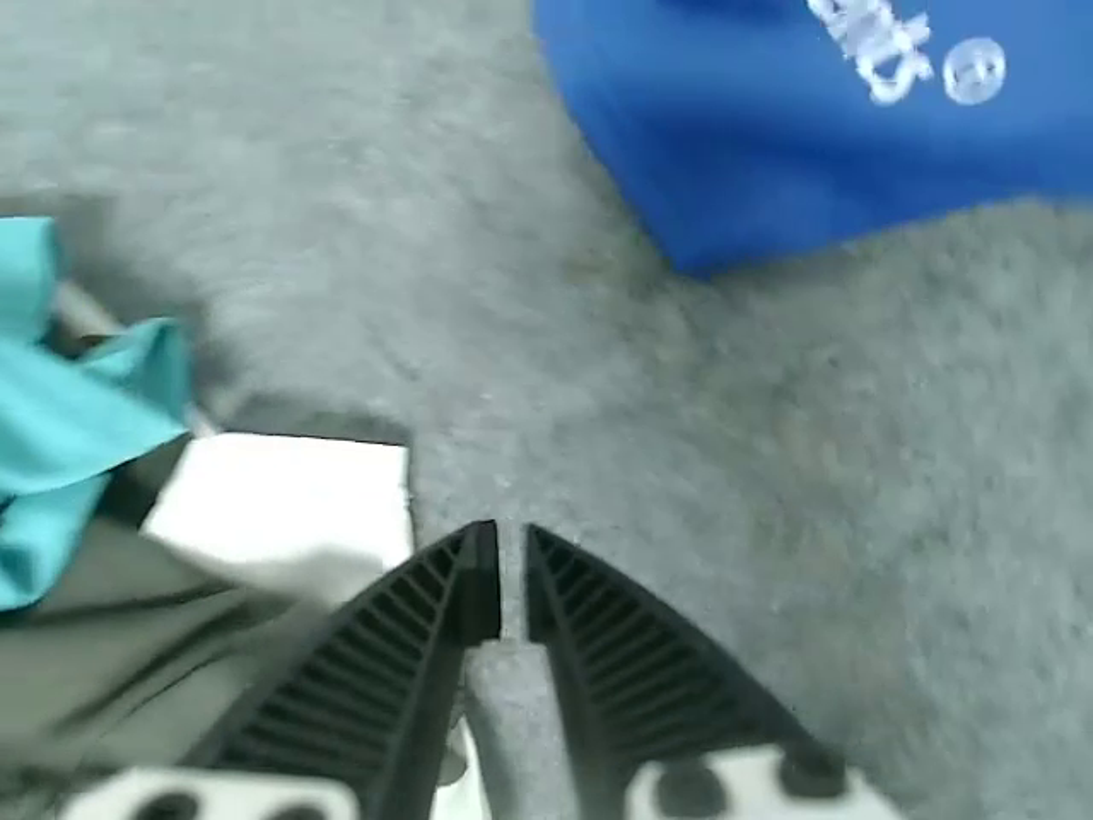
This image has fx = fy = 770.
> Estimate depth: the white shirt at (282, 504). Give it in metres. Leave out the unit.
0.24
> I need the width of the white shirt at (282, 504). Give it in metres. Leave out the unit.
0.05
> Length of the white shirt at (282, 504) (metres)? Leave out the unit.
0.08
